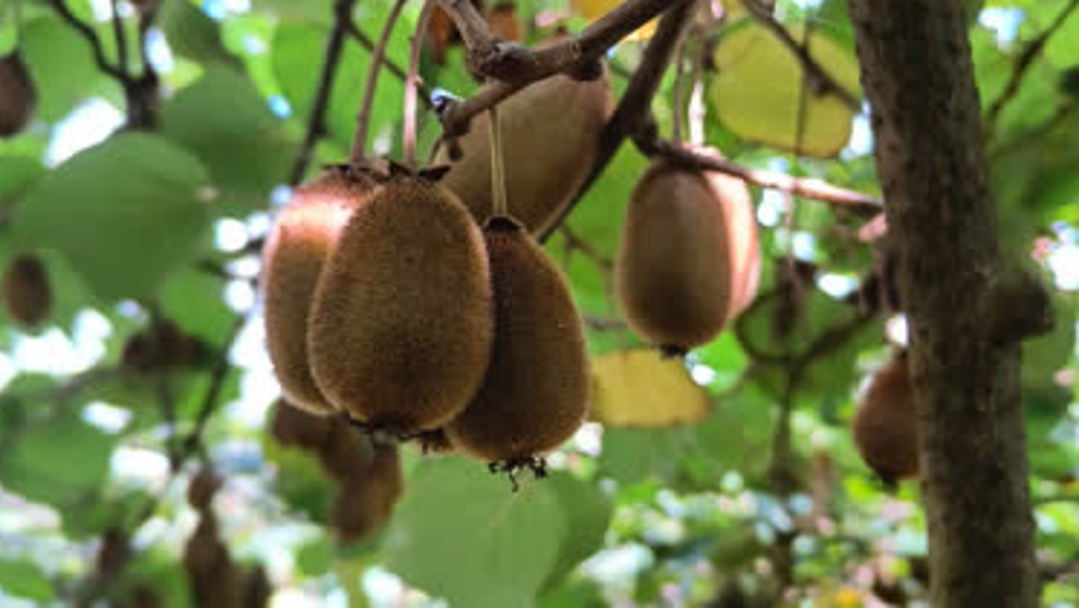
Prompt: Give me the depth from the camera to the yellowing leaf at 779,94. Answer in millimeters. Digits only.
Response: 653

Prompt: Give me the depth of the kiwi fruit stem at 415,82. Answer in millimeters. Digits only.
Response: 485

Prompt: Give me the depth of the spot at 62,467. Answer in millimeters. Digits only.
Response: 996

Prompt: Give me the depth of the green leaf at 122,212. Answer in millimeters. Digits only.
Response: 734

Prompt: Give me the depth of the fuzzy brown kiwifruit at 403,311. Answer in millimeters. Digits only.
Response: 448

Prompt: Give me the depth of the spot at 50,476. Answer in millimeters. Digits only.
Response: 993

